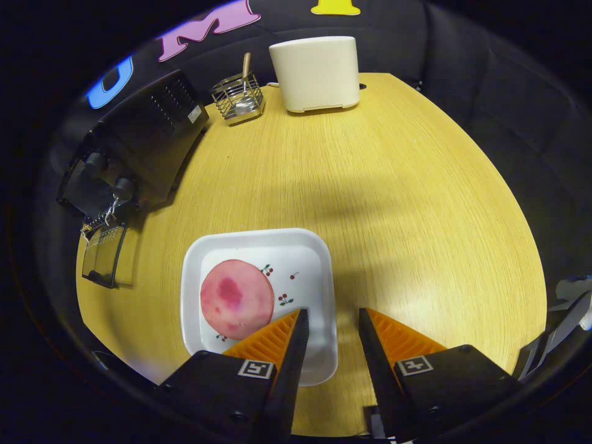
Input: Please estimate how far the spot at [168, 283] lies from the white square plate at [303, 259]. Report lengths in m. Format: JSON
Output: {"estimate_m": 0.171}
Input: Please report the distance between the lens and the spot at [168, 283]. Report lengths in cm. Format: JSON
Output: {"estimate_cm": 19.9}
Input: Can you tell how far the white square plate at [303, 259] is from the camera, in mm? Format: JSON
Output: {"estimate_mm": 181}
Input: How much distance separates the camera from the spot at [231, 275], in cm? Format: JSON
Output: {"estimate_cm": 18.8}
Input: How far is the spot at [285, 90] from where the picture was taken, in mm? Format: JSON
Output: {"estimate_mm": 256}
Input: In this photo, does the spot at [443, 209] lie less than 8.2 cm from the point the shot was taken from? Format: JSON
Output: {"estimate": false}
